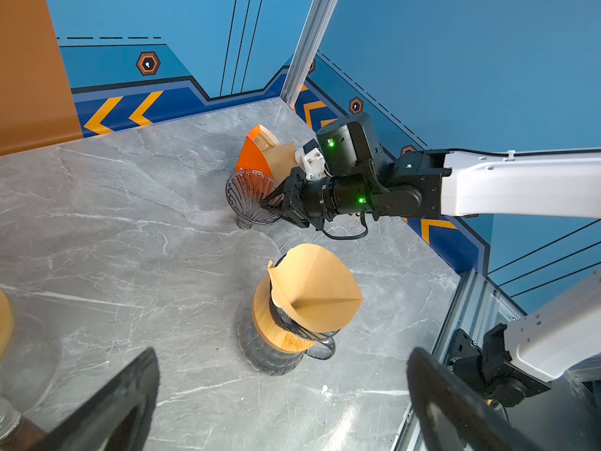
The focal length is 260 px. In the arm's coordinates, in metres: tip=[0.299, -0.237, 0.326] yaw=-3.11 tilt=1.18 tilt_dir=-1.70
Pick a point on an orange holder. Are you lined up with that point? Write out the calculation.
Orange holder: pixel (248, 150)
Spot straight below the gripper: (194, 420)
Gap right in the image ≈ 0.013 m
Gap up in the image ≈ 0.379 m
Image right, in the arm's axes = (cos(yaw), sin(yaw)) = (cos(-3.11), sin(-3.11)) = (-1.000, -0.032)
Image up, in the arm's axes = (-sin(yaw), cos(yaw)) = (0.032, -1.000)
Move = gap right × image right + gap up × image up = 0.013 × (-1.000, -0.032) + 0.379 × (0.032, -1.000) = (-0.001, -0.379) m
Target = tip + move = (0.299, -0.237) + (-0.001, -0.379) = (0.298, -0.616) m
Length of the move = √((-0.001)² + (-0.379)²) = 0.379 m
Lined up (within 0.02 m)? 0.379 ≥ 0.02, so no
